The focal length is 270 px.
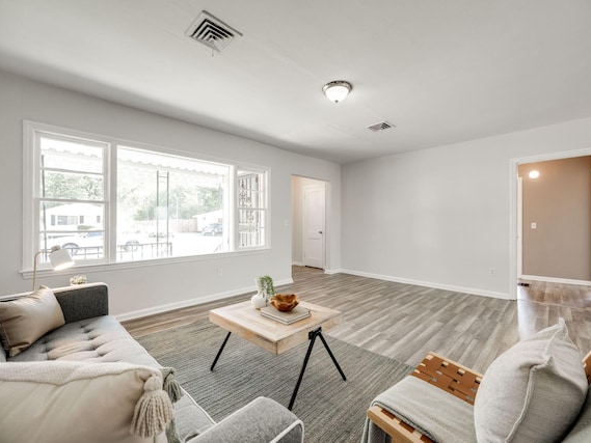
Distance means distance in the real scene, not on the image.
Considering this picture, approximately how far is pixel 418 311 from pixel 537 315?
1472 mm

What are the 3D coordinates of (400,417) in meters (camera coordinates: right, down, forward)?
(0.41, 0.77, 1.07)

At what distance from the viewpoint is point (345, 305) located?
12.8ft

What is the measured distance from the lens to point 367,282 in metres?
5.36

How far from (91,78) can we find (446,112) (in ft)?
13.0

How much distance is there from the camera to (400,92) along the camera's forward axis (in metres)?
2.93

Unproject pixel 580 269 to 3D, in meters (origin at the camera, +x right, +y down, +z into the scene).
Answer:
(5.32, 0.89, 5.05)

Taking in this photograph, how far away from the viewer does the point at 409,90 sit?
288 cm

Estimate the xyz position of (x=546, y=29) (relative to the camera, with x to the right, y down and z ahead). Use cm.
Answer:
(182, -139, 196)

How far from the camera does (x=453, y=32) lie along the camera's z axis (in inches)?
78.7

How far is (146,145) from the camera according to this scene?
3.49 metres

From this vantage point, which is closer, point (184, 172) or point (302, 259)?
point (184, 172)

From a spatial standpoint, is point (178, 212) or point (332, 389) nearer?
point (332, 389)

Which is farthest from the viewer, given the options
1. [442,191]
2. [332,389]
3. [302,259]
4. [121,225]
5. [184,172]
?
[302,259]

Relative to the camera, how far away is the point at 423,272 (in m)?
5.11

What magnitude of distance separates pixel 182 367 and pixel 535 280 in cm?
659

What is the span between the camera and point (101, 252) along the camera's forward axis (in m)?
3.20

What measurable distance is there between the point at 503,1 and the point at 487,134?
10.1 feet

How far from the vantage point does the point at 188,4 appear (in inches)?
70.0

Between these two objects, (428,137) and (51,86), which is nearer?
(51,86)

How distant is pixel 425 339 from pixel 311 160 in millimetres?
4037

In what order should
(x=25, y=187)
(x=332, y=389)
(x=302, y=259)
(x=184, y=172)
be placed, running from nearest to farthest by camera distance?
(x=332, y=389) → (x=25, y=187) → (x=184, y=172) → (x=302, y=259)

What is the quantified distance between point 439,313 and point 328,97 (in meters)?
3.04
